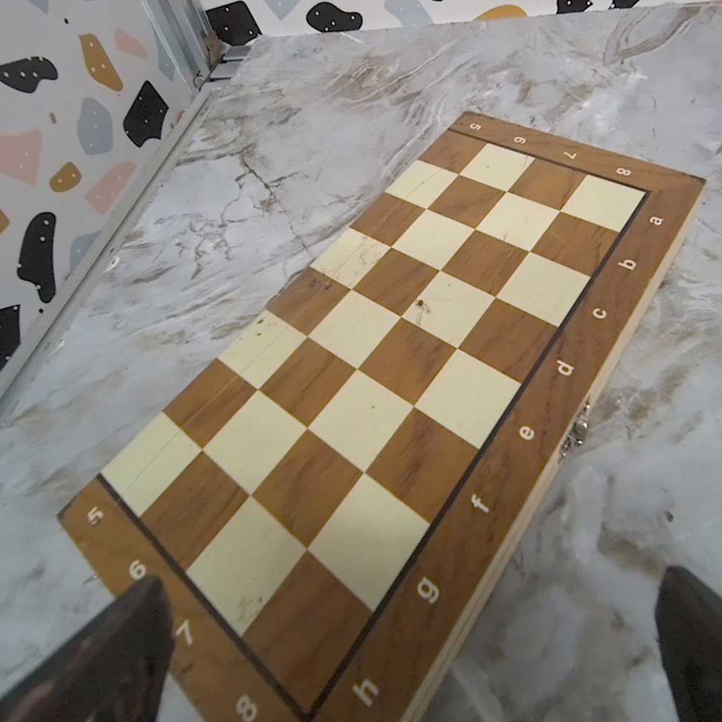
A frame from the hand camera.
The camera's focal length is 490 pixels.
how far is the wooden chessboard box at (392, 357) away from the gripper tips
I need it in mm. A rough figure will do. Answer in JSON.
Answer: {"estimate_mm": 85}
